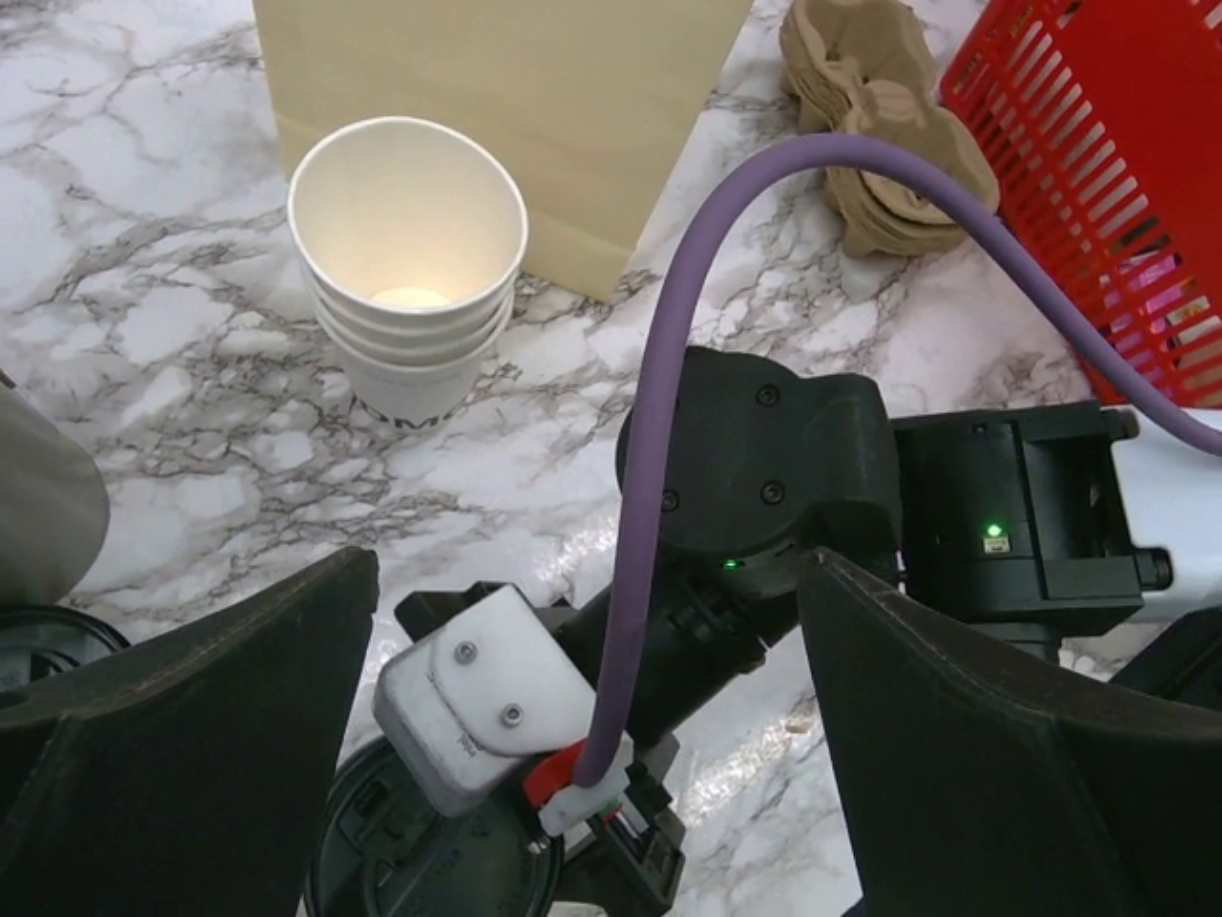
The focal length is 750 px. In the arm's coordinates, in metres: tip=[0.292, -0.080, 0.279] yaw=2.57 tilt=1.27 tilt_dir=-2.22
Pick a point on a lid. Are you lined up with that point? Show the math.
Lid: at (411, 860)
Spot straight below the gripper: (539, 616)
Error right in the image: about -0.027 m
Error up in the image: about -0.067 m
Image right, in the arm's axes = (cos(yaw), sin(yaw)) = (cos(2.57), sin(2.57)) = (-0.841, 0.541)
Image up, in the arm's axes = (-sin(yaw), cos(yaw)) = (-0.541, -0.841)
Move = error right * image right + error up * image up = -0.027 * (-0.841, 0.541) + (-0.067) * (-0.541, -0.841) = (0.059, 0.042) m
Target = tip + move = (0.292, -0.080) + (0.059, 0.042) = (0.351, -0.038) m
Length of the move = sqrt(0.059^2 + 0.042^2) = 0.072 m
Lined up (within 0.02 m)? 0.072 >= 0.02, so no
